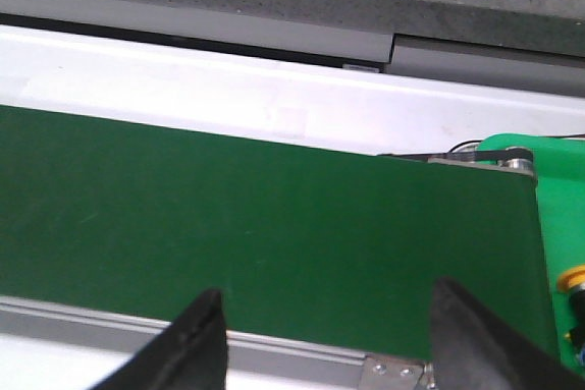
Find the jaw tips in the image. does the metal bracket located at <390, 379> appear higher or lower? Lower
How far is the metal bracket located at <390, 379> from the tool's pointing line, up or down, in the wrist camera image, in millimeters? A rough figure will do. 141 mm down
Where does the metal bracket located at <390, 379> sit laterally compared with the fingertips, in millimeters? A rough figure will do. 38 mm right
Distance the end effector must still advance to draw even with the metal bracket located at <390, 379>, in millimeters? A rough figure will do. About 139 mm
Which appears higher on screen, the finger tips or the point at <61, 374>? The finger tips
